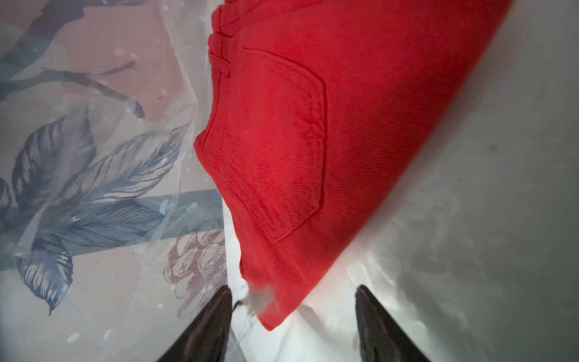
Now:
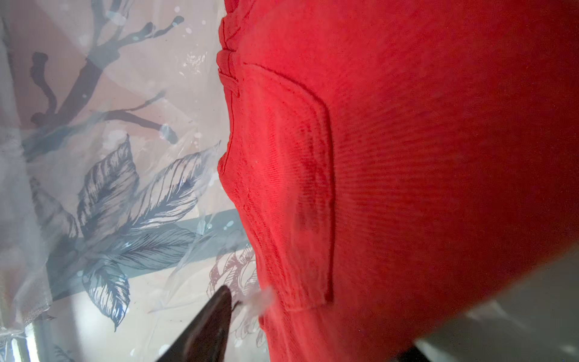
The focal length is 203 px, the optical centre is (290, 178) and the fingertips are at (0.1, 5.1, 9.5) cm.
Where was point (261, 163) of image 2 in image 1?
[252, 132]
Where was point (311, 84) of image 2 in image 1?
[313, 67]
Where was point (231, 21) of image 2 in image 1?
[230, 11]
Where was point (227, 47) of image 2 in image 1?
[221, 32]
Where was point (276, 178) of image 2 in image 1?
[269, 140]
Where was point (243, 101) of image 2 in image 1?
[235, 81]
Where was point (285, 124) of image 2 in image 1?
[288, 94]
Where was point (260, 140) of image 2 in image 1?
[254, 113]
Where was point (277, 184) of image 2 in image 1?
[270, 145]
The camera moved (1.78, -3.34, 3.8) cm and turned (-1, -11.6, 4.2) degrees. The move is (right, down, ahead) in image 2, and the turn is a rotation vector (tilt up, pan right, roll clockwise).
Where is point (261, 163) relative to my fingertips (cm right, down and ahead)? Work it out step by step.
Match in image 1: (252, 132)
Lens distortion: small, but non-square pixels can throw off triangulation
Depth ≈ 14.7 cm
Right of the camera = (x - centre x) × depth / focal length = (261 - 290) × 14.7 / 203 = -2.1 cm
Down from the camera = (y - centre y) × depth / focal length = (163 - 178) × 14.7 / 203 = -1.1 cm
From the fingertips = (right, down, depth) - fingertips = (-2.1, -1.1, 14.7) - (0.1, 5.1, 9.5) = (-2.2, -6.2, 5.2) cm
Between the fingers? no
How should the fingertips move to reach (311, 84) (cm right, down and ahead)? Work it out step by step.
Match in image 1: (313, 67)
Lens distortion: small, but non-square pixels can throw off triangulation
Depth ≈ 8.5 cm
Right of the camera ≈ 0.9 cm
Down from the camera ≈ -3.7 cm
From the fingertips = (right, down, depth) - fingertips = (0.9, -3.7, 8.5) - (0.1, 5.1, 9.5) = (0.8, -8.8, -1.0) cm
Between the fingers? no
